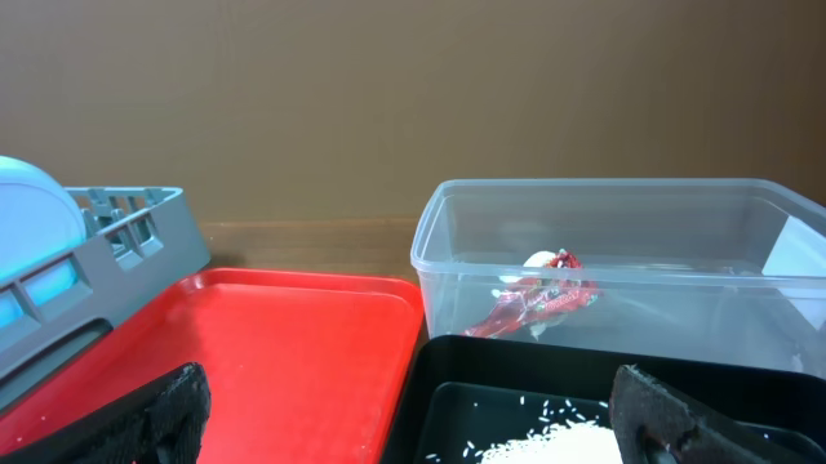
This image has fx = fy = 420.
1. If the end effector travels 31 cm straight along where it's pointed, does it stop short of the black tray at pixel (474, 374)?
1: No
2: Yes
1: No
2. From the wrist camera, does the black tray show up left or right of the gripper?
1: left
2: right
2: right
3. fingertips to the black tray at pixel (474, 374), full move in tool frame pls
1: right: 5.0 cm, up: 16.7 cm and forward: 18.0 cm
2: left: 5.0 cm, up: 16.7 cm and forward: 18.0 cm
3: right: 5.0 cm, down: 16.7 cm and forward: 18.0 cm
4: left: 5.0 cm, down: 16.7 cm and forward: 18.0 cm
3: right: 5.0 cm, down: 16.7 cm and forward: 18.0 cm
